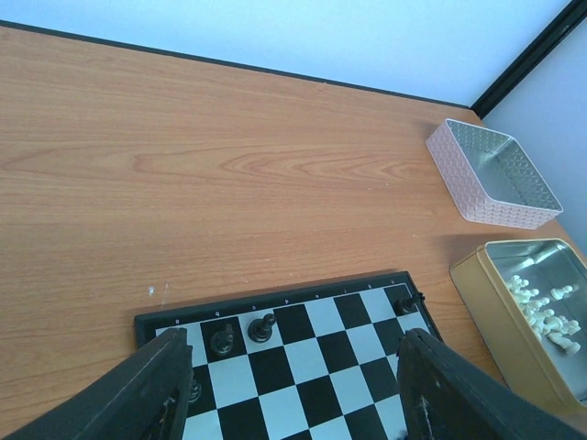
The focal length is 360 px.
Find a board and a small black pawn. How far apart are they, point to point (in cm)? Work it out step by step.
Board: pixel (318, 382), depth: about 28.7 cm
Small black pawn: pixel (260, 332), depth: about 28.3 cm
Gap across the image: about 6.3 cm
Depth gap = 28.7 - 28.3 = 0.4 cm
Total distance = sqrt(gap across the image^2 + depth gap^2) = sqrt(6.3^2 + 0.4^2) = 6.3 cm
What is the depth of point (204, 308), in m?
0.288
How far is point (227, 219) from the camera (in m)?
0.366
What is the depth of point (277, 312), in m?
0.309
